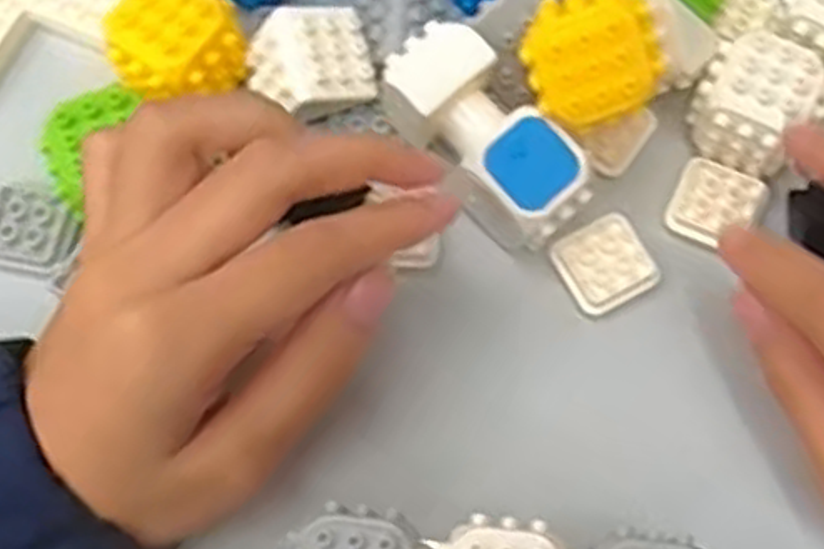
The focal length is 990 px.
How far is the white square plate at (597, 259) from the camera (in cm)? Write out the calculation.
Edges: (566, 288), (643, 243)
True size ≈ 2.8 cm
Size in the image = √((643 - 566)² + (288 - 243)²) = 89 px
Depth = focal length · true size / size in the image = 990 · 2.8 / 89 = 31.1 cm
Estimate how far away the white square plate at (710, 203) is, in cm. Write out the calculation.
Edges: (675, 185), (758, 221)
True size ≈ 2.9 cm
Size in the image = √((758 - 675)² + (221 - 185)²) = 90 px
Depth = focal length · true size / size in the image = 990 · 2.9 / 90 = 31.9 cm
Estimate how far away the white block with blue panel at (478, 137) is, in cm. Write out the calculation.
Edges: (406, 40), (566, 223)
True size ≈ 7.4 cm
Size in the image = √((566 - 406)² + (223 - 40)²) = 243 px
Depth = focal length · true size / size in the image = 990 · 7.4 / 243 = 30.1 cm
